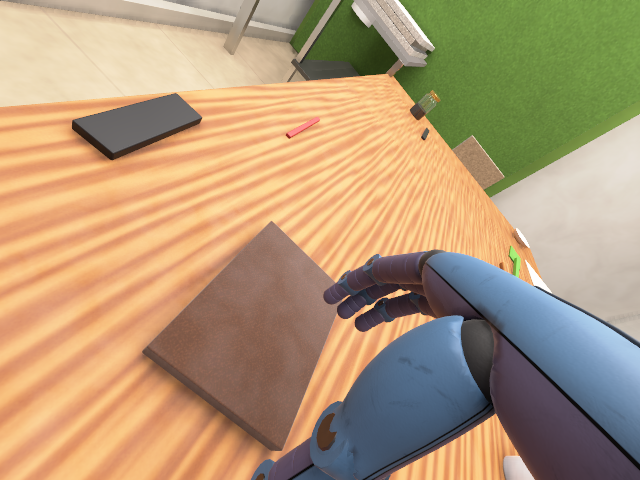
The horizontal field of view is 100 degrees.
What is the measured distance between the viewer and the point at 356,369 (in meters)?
0.392

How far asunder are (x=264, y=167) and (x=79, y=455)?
40.8 cm

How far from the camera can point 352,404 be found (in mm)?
87

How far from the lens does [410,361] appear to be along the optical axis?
0.079 m

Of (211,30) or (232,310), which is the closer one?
(232,310)

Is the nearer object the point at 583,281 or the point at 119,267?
the point at 119,267

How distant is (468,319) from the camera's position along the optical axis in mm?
86

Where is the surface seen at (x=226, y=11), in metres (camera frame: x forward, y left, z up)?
(2.162, 0.746, 1.824)

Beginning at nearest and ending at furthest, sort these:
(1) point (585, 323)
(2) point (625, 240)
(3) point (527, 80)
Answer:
(1) point (585, 323)
(3) point (527, 80)
(2) point (625, 240)

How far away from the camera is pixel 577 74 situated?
2.170m

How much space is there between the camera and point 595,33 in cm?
202.9

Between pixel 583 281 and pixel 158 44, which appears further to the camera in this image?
pixel 583 281

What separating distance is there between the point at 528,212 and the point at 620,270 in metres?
1.223

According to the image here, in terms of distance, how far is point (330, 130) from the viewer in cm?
73.4

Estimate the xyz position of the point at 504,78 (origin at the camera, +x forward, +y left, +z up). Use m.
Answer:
(2.356, -1.605, 1.405)

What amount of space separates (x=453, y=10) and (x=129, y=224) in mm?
3056

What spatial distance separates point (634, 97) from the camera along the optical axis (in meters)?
2.109

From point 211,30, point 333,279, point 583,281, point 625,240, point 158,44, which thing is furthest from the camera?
point 583,281

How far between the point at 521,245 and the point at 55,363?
2156 mm

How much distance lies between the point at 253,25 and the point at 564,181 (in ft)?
11.587

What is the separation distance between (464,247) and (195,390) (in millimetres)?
995

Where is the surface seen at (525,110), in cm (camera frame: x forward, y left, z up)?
(240.5, -182.5, 115.0)

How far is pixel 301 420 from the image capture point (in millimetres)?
305
